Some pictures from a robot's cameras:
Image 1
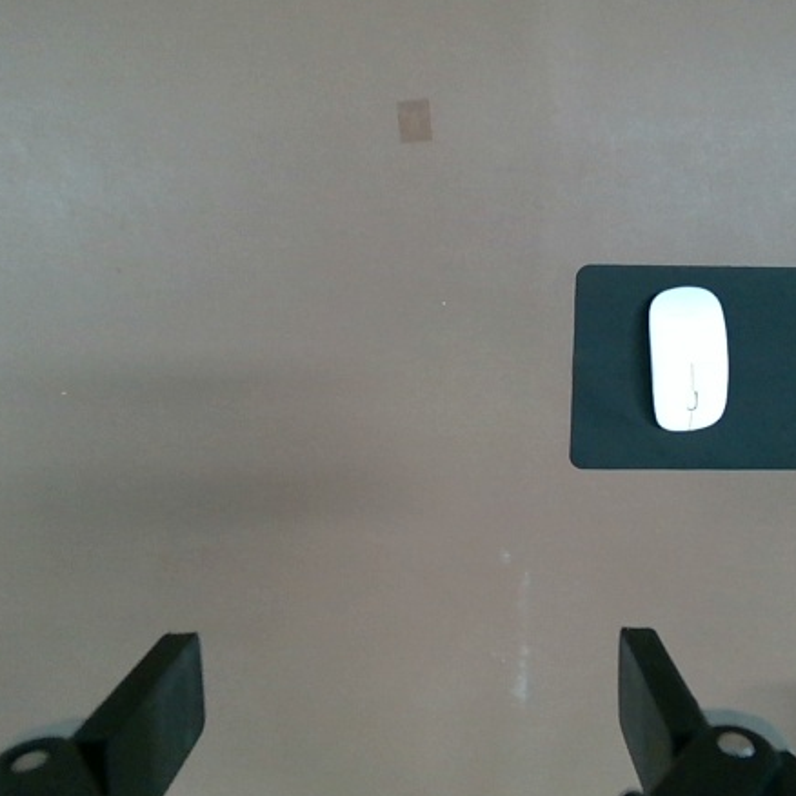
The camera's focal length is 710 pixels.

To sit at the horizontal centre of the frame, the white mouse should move left.
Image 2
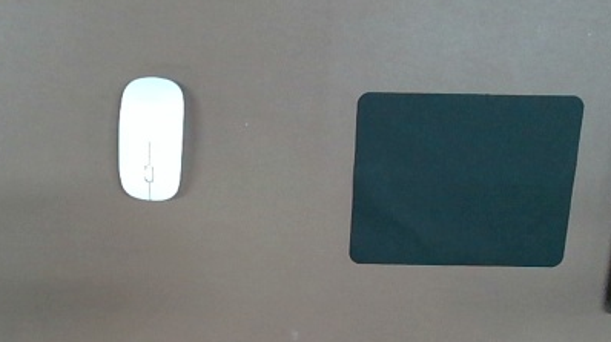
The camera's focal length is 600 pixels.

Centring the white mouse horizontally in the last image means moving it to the right.
